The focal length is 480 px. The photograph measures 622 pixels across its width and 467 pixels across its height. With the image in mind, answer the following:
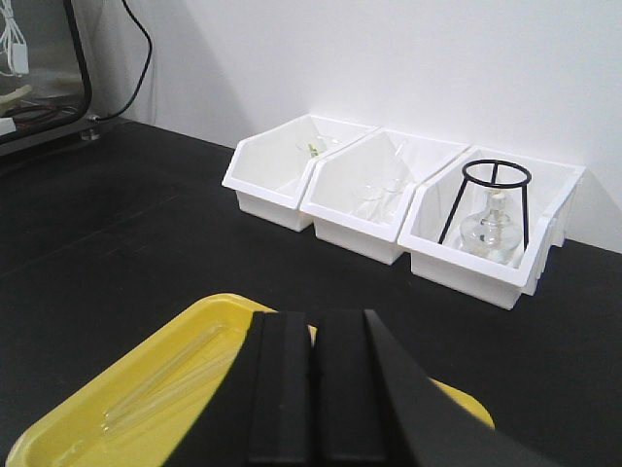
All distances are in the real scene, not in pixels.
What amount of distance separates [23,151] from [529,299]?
101.7 cm

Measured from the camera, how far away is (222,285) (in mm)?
628

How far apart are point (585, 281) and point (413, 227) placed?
0.756 ft

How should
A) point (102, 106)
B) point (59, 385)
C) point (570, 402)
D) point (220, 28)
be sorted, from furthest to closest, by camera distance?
1. point (102, 106)
2. point (220, 28)
3. point (59, 385)
4. point (570, 402)

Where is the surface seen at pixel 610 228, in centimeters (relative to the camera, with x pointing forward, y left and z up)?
(66.5, -41.4, -1.5)

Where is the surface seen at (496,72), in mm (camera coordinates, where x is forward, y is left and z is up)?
(676, -261, 203)

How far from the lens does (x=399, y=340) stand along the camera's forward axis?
530mm

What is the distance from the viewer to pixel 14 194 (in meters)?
0.894

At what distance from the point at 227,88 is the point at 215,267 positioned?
48.3 cm

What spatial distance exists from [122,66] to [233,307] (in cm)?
88.9

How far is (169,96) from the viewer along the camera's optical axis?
1134 millimetres

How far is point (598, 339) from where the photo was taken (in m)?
0.524

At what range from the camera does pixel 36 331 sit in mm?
563

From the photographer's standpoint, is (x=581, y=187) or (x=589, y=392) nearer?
(x=589, y=392)

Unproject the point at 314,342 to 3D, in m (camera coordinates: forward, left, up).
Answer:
(0.104, -0.001, -0.027)

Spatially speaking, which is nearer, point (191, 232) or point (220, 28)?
point (191, 232)

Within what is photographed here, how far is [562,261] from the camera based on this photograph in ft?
2.153

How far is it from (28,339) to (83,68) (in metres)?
0.712

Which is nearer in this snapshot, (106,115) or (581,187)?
(581,187)

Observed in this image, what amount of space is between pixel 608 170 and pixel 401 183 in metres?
0.298

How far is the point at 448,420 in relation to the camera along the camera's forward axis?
7.3 cm

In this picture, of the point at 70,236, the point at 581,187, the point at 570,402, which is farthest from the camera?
the point at 70,236

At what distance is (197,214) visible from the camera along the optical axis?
804 mm
